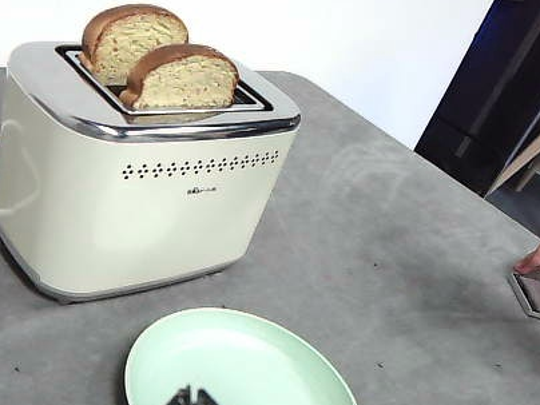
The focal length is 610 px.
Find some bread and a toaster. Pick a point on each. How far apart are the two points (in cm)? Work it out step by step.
Bread: pixel (123, 32), depth ≈ 50.2 cm
Toaster: pixel (120, 199), depth ≈ 47.2 cm
Offset in the image plane ≈ 14.2 cm
Depth offset = 50.2 - 47.2 = 3.0 cm
Distance = √(offset in the image plane² + depth offset²) = √(14.2² + 3.0²) = 14.5 cm
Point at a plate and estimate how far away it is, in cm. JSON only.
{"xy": [272, 382], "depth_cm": 53.1}
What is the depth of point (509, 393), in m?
0.628
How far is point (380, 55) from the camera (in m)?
1.417
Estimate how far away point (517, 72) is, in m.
2.596
